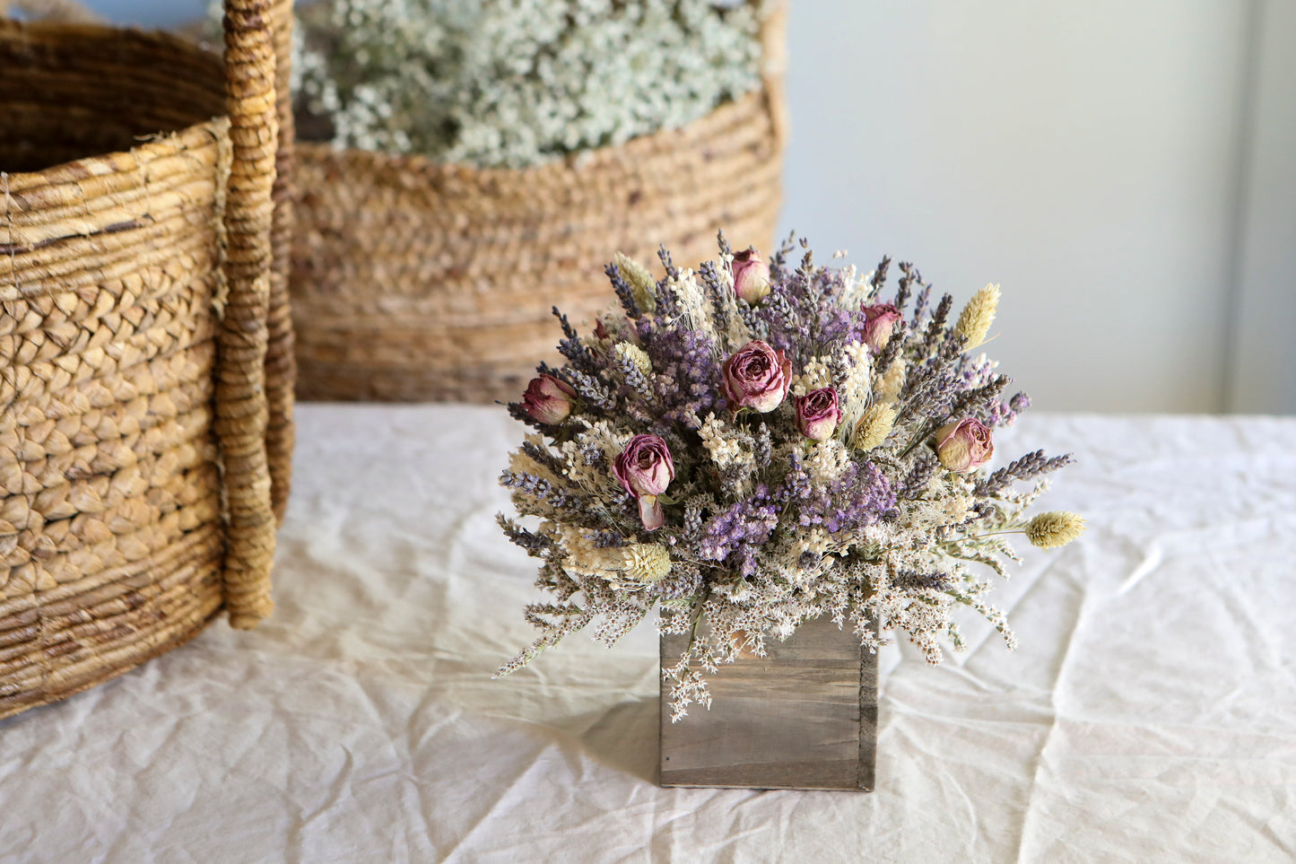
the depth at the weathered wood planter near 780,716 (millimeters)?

about 923mm

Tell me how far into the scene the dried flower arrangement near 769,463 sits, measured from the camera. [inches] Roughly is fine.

about 34in

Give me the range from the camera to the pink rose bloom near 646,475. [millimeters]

about 827mm

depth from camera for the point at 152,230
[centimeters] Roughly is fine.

about 96cm

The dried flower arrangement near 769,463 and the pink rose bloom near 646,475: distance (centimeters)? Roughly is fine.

about 7cm

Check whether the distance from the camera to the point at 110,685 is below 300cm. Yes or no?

yes

